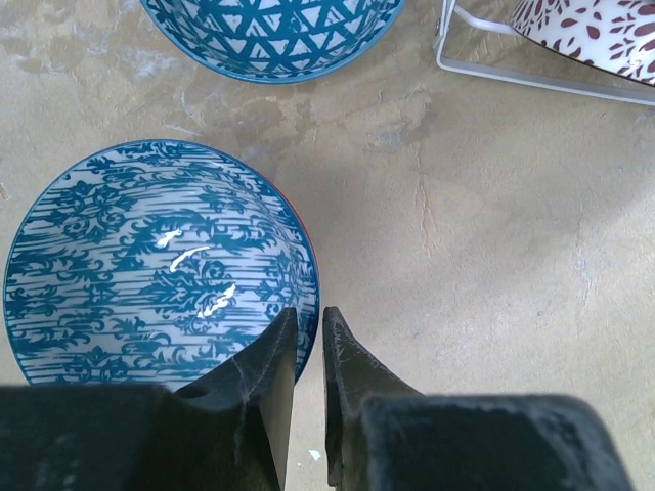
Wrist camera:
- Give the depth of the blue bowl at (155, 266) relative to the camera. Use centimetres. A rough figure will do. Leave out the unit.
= 17
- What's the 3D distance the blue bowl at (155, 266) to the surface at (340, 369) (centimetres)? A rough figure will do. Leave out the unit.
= 12
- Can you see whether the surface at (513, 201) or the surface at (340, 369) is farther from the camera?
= surface at (513, 201)
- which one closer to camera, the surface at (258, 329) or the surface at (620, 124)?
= surface at (258, 329)
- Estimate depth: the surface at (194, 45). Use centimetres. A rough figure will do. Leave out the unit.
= 16
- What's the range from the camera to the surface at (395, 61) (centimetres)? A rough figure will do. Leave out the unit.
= 21
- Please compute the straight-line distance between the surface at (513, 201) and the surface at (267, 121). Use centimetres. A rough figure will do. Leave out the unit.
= 14
